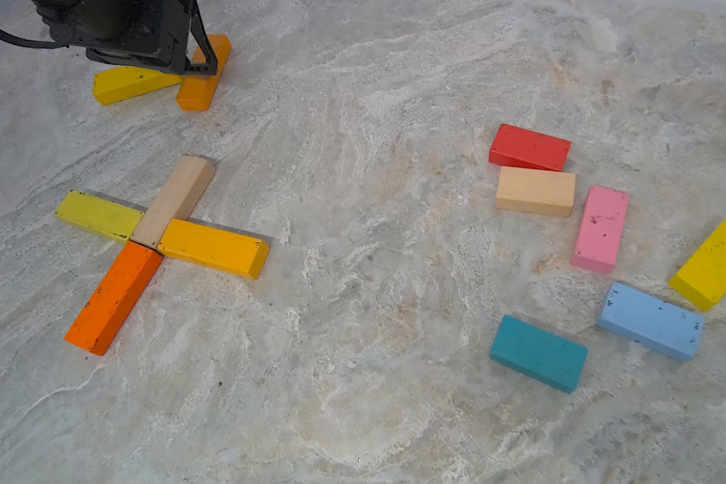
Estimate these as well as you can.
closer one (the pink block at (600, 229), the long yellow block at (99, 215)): The pink block.
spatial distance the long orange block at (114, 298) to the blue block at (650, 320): 40.8 centimetres.
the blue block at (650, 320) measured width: 3.2 centimetres.
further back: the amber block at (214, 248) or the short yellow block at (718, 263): The amber block.
